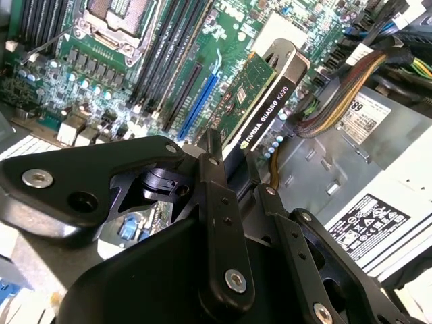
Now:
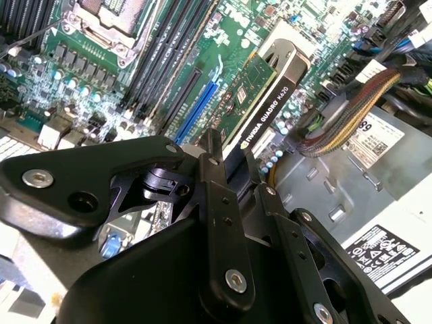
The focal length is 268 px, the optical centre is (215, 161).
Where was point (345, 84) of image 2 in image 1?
[337, 68]
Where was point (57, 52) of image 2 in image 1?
[70, 55]
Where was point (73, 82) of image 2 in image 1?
[85, 82]
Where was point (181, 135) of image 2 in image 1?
[186, 126]
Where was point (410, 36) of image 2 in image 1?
[393, 19]
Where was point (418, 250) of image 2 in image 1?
[409, 217]
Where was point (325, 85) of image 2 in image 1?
[319, 71]
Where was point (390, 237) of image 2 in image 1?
[381, 205]
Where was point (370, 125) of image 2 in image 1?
[361, 105]
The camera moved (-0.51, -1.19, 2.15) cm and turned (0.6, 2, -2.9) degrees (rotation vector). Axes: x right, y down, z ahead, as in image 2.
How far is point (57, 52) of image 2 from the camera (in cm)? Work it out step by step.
In image 1: (70, 55)
Lens distortion: small
Without the rotation = (70, 55) rotated by (-0.6, -2, 2.9) degrees = (64, 49)
Shift in x = 64 − 57 = 7 px, too small to triangulate
Estimated depth ≈ 25.4 cm
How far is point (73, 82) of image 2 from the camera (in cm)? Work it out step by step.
In image 1: (85, 82)
Lens distortion: small
Without the rotation = (85, 82) rotated by (-0.6, -2, 2.9) degrees = (78, 77)
Shift in x = 78 − 73 = 5 px, too small to triangulate
Estimated depth ≈ 26.7 cm
